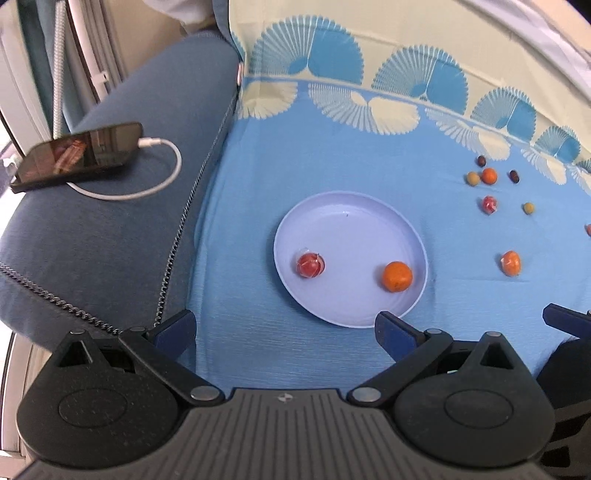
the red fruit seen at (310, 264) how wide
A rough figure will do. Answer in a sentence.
Edge to edge, the red fruit seen at (310, 264) spans 33 mm.
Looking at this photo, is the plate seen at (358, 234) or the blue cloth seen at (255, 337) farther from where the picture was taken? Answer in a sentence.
In this photo, of the plate seen at (358, 234) and the blue cloth seen at (255, 337), the more distant one is the plate.
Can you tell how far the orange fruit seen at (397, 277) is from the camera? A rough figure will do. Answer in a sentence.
The orange fruit seen at (397, 277) sits 305 mm from the camera.
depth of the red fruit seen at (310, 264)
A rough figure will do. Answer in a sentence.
From the viewpoint of this photo, the red fruit seen at (310, 264) is 313 mm away.
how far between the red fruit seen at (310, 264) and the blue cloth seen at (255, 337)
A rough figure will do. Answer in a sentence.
The estimated distance from the blue cloth seen at (255, 337) to the red fruit seen at (310, 264) is 104 mm.
